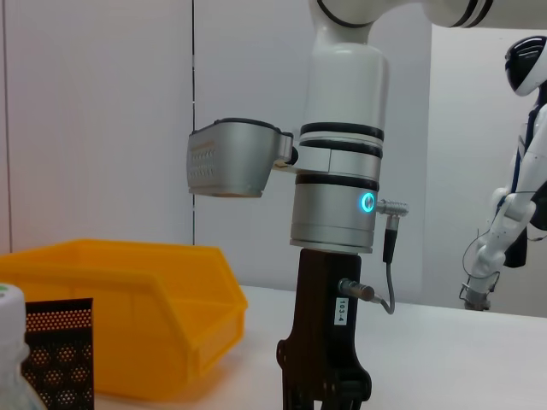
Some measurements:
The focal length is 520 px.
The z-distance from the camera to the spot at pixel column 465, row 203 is 225.1 centimeters.
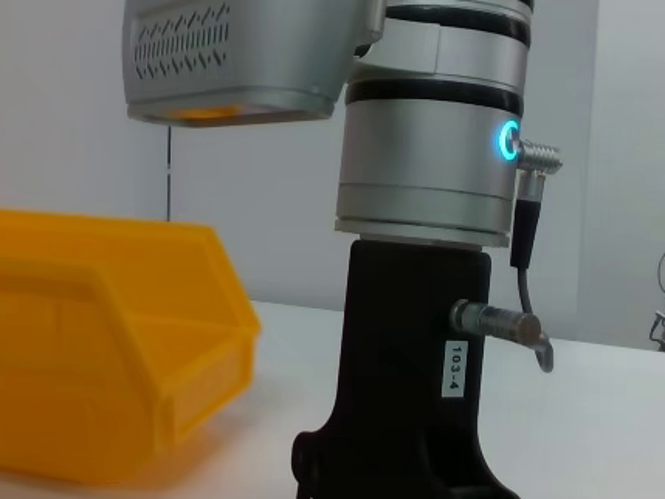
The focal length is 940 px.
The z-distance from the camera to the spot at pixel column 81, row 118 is 80.0 centimeters.
